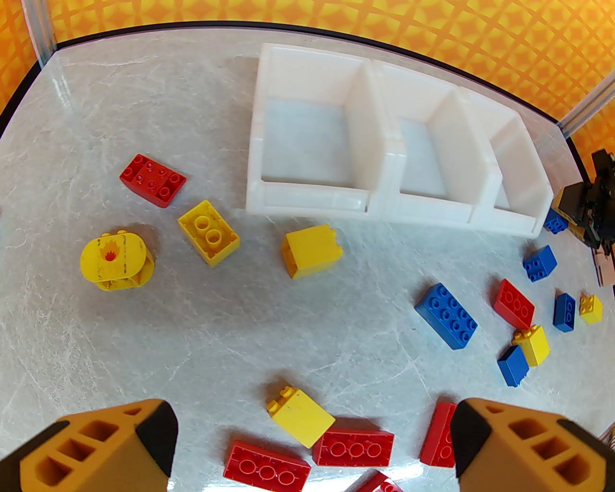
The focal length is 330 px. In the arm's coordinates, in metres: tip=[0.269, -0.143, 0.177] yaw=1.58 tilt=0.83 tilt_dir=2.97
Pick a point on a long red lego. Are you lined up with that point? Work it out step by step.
Long red lego: at (251, 465)
Going straight down, the gripper lands at: (248, 383)
Offset right in the picture ≈ -0.002 m
Offset up in the picture ≈ -0.069 m
Picture right, in the arm's axes = (cos(yaw), sin(yaw)) = (cos(1.58), sin(1.58)) = (-0.009, 1.000)
Picture up, in the arm's axes = (-sin(yaw), cos(yaw)) = (-1.000, -0.009)
Move = offset right × picture right + offset up × picture up = -0.002 × (-0.009, 1.000) + (-0.069) × (-1.000, -0.009) = (0.069, -0.001) m
Goal = tip + move = (0.269, -0.143) + (0.069, -0.001) = (0.338, -0.144) m
Distance to move = √(0.069² + (-0.001)²) = 0.069 m
Lined up (within 0.02 m)? 0.069 ≥ 0.02, so no
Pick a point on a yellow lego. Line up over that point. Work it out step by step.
Yellow lego: at (208, 231)
Going straight down, the gripper lands at: (248, 383)
Offset right in the picture ≈ -0.039 m
Offset up in the picture ≈ 0.122 m
Picture right, in the arm's axes = (cos(yaw), sin(yaw)) = (cos(1.58), sin(1.58)) = (-0.009, 1.000)
Picture up, in the arm's axes = (-sin(yaw), cos(yaw)) = (-1.000, -0.009)
Move = offset right × picture right + offset up × picture up = -0.039 × (-0.009, 1.000) + 0.122 × (-1.000, -0.009) = (-0.122, -0.040) m
Goal = tip + move = (0.269, -0.143) + (-0.122, -0.040) = (0.147, -0.183) m
Distance to move = √((-0.122)² + (-0.040)²) = 0.128 m
Lined up to begin with (within 0.02 m)? 0.128 ≥ 0.02, so no
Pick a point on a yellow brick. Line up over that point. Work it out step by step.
Yellow brick: at (532, 340)
Going straight down, the gripper lands at: (248, 383)
Offset right in the picture ≈ 0.301 m
Offset up in the picture ≈ 0.014 m
Picture right, in the arm's axes = (cos(yaw), sin(yaw)) = (cos(1.58), sin(1.58)) = (-0.009, 1.000)
Picture up, in the arm's axes = (-sin(yaw), cos(yaw)) = (-1.000, -0.009)
Move = offset right × picture right + offset up × picture up = 0.301 × (-0.009, 1.000) + 0.014 × (-1.000, -0.009) = (-0.017, 0.301) m
Goal = tip + move = (0.269, -0.143) + (-0.017, 0.301) = (0.252, 0.158) m
Distance to move = √((-0.017)² + 0.301²) = 0.301 m
Lined up to begin with (within 0.02 m)? 0.301 ≥ 0.02, so no
